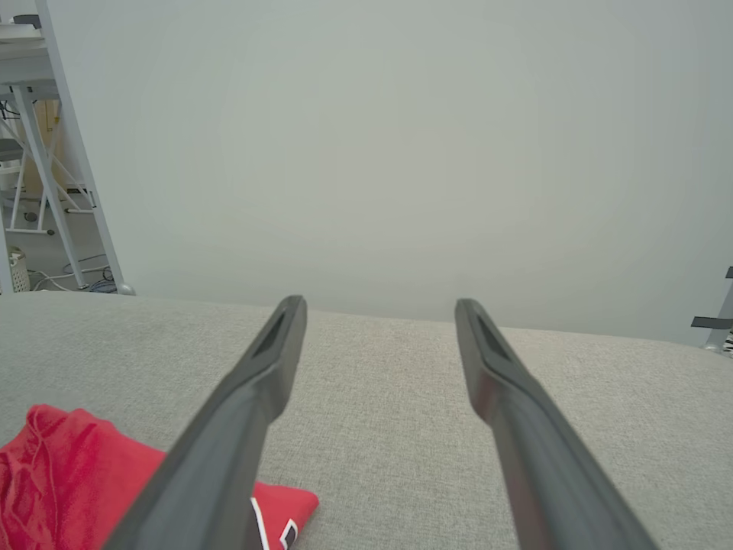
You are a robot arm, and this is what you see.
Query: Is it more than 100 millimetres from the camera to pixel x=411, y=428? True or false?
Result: true
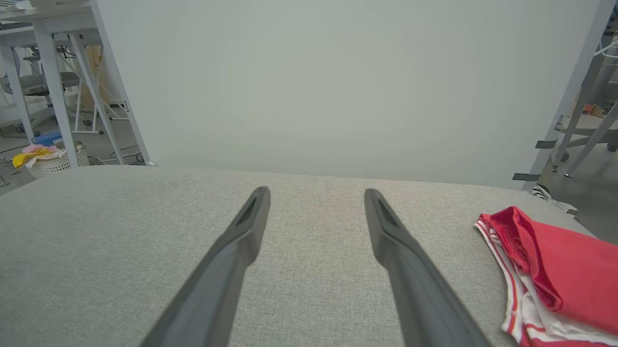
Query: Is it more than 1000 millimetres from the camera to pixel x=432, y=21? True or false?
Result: false
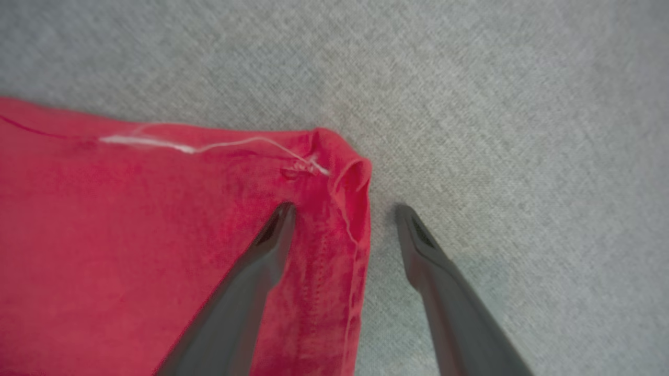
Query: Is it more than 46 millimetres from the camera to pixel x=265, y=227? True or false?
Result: true
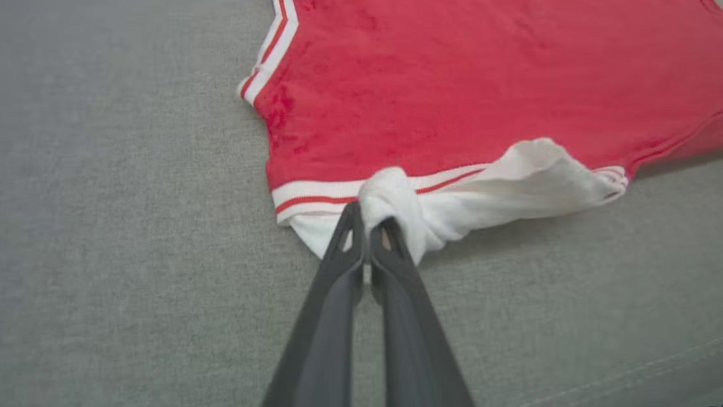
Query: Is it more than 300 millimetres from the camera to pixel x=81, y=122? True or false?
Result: false
